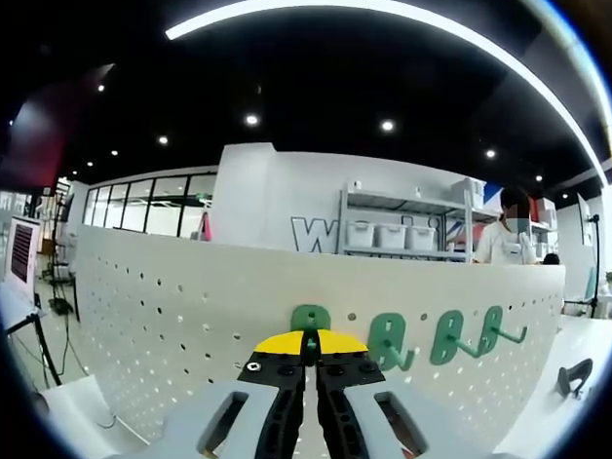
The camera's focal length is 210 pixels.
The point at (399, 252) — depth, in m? 1.890 m
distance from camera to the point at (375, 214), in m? 2.522 m
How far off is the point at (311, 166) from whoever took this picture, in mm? 2660 mm
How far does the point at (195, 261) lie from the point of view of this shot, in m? 0.134 m
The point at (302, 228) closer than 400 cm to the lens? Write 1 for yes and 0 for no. 1
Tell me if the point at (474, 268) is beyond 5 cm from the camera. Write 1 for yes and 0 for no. 1
